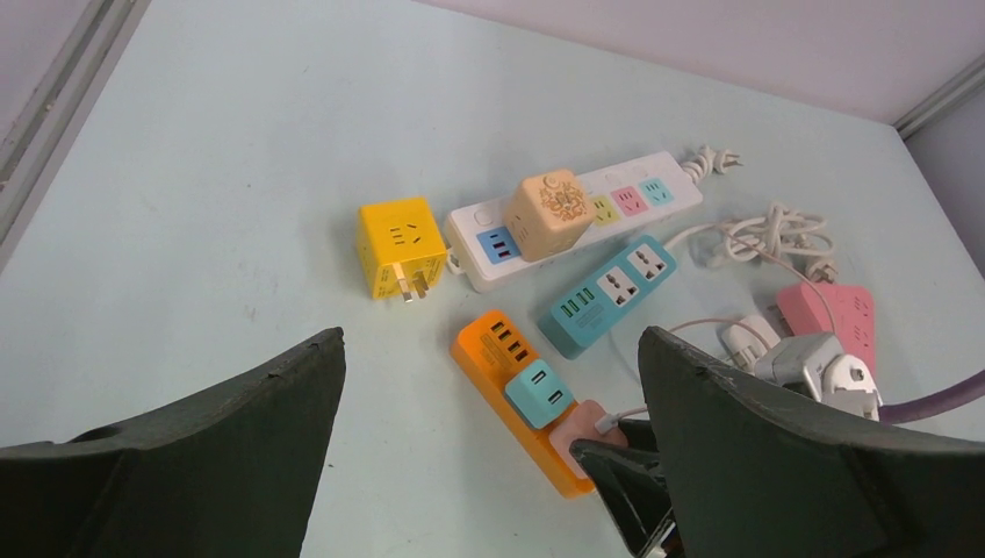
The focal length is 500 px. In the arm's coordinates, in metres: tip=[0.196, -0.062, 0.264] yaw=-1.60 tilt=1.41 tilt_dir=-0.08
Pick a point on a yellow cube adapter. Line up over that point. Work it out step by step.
Yellow cube adapter: pixel (398, 244)
Spot straight below the gripper: (399, 480)
Gap right in the picture ≈ -0.022 m
Gap up in the picture ≈ 0.165 m
Picture right, in the arm's axes = (cos(yaw), sin(yaw)) = (cos(-1.60), sin(-1.60)) = (-0.029, -1.000)
Picture up, in the arm's axes = (-sin(yaw), cos(yaw)) = (1.000, -0.029)
Move = gap right · picture right + gap up · picture up = -0.022 · (-0.029, -1.000) + 0.165 · (1.000, -0.029) = (0.166, 0.017) m
Goal = tip + move = (0.196, -0.062) + (0.166, 0.017) = (0.362, -0.045) m
Distance to move = √(0.166² + 0.017²) = 0.167 m
Lined up already (within 0.02 m)? 0.167 ≥ 0.02, so no
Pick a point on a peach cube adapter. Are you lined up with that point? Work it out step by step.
Peach cube adapter: pixel (551, 213)
Spot straight below the gripper: (399, 480)
Gap right in the picture ≈ 0.097 m
Gap up in the picture ≈ 0.198 m
Picture right, in the arm's axes = (cos(yaw), sin(yaw)) = (cos(-1.60), sin(-1.60)) = (-0.029, -1.000)
Picture up, in the arm's axes = (-sin(yaw), cos(yaw)) = (1.000, -0.029)
Move = gap right · picture right + gap up · picture up = 0.097 · (-0.029, -1.000) + 0.198 · (1.000, -0.029) = (0.195, -0.103) m
Goal = tip + move = (0.196, -0.062) + (0.195, -0.103) = (0.391, -0.165) m
Distance to move = √(0.195² + (-0.103)²) = 0.221 m
Lined up (within 0.02 m)? 0.221 ≥ 0.02, so no
